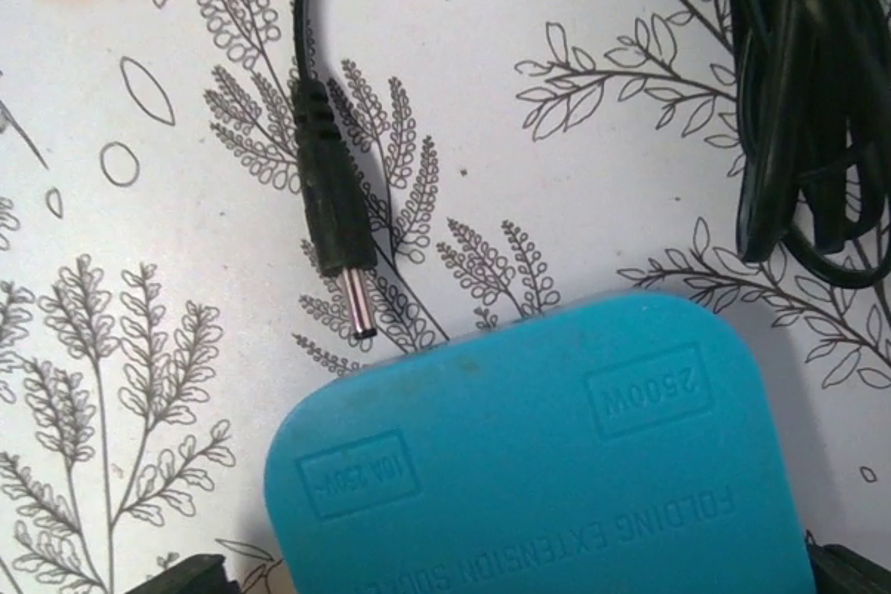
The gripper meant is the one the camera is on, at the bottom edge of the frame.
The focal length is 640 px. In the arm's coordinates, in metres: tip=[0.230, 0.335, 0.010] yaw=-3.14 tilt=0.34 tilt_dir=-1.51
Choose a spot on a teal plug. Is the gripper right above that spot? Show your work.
Teal plug: at (529, 499)
Where the gripper would land: (520, 587)
Error right in the image: about 0.001 m
Error up in the image: about 0.018 m
Image right, in the arm's axes = (cos(yaw), sin(yaw)) = (cos(-3.14), sin(-3.14)) = (-1.000, -0.002)
Image up, in the arm's axes = (-sin(yaw), cos(yaw)) = (0.002, -1.000)
Move = error right * image right + error up * image up = 0.001 * (-1.000, -0.002) + 0.018 * (0.002, -1.000) = (-0.001, -0.018) m
Target = tip + move = (0.230, 0.335) + (-0.001, -0.018) = (0.229, 0.317) m
Distance to move = sqrt((-0.001)^2 + (-0.018)^2) = 0.018 m
Lined up (within 0.02 m)? 0.018 < 0.02, so yes
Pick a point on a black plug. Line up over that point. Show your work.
Black plug: at (336, 214)
Where the gripper would land: (520, 587)
Error right in the image: about -0.024 m
Error up in the image: about 0.055 m
Image right, in the arm's axes = (cos(yaw), sin(yaw)) = (cos(-3.14), sin(-3.14)) = (-1.000, -0.002)
Image up, in the arm's axes = (-sin(yaw), cos(yaw)) = (0.002, -1.000)
Move = error right * image right + error up * image up = -0.024 * (-1.000, -0.002) + 0.055 * (0.002, -1.000) = (0.024, -0.055) m
Target = tip + move = (0.230, 0.335) + (0.024, -0.055) = (0.254, 0.280) m
Distance to move = sqrt(0.024^2 + (-0.055)^2) = 0.060 m
Lined up before the move (within 0.02 m)? 0.060 >= 0.02, so no
